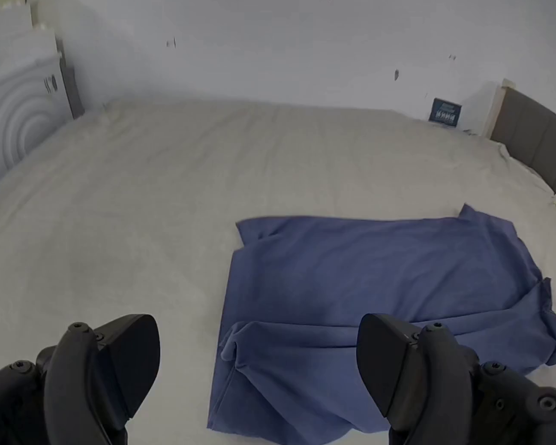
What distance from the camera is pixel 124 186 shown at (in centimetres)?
43.7

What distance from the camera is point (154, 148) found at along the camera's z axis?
556mm

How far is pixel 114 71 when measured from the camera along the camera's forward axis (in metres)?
0.837

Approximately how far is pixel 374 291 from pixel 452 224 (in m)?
0.244

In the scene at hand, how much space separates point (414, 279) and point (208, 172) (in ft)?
1.408

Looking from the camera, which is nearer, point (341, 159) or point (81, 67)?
point (341, 159)

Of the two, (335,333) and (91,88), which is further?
(91,88)

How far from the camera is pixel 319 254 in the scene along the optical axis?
0.350 meters

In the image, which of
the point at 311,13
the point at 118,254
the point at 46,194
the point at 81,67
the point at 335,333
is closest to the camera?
the point at 335,333

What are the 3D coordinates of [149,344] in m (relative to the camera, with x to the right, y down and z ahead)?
(-0.055, 0.055, 0.088)

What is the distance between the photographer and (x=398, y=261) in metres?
0.348

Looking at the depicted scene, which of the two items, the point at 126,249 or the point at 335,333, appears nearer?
the point at 335,333

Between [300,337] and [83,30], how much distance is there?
58.58 inches

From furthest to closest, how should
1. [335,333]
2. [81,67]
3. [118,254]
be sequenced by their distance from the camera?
1. [81,67]
2. [118,254]
3. [335,333]

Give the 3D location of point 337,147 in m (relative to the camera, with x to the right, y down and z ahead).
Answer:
(0.158, -0.196, 0.610)

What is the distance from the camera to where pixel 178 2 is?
65.1 centimetres

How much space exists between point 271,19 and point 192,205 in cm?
82.6

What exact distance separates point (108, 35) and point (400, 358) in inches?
54.34

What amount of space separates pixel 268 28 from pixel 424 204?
84.7cm

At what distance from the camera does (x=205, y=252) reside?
0.343 meters

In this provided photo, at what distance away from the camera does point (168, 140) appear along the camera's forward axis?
59.2cm

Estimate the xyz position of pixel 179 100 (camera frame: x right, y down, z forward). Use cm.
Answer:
(-41.1, -51.0, 87.9)

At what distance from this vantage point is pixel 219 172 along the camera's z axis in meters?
0.487
